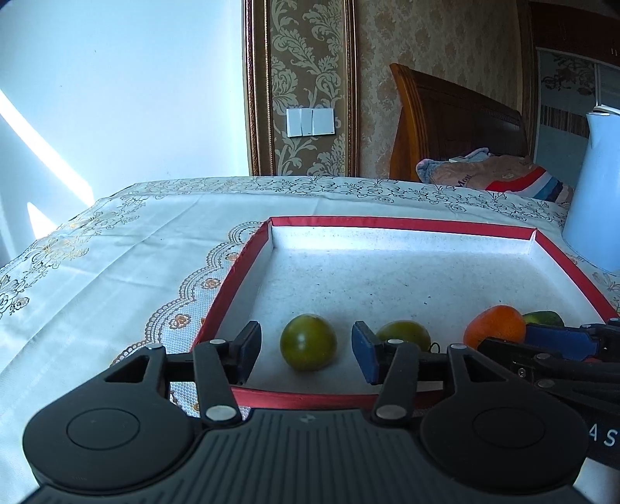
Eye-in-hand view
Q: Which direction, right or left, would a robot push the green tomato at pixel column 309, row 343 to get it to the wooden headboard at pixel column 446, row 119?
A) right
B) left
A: A
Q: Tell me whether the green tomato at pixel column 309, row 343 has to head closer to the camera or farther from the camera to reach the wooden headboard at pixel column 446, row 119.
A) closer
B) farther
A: B
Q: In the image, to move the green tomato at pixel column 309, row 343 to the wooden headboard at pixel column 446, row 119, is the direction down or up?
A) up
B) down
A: A
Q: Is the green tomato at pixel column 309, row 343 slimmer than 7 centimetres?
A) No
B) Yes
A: B
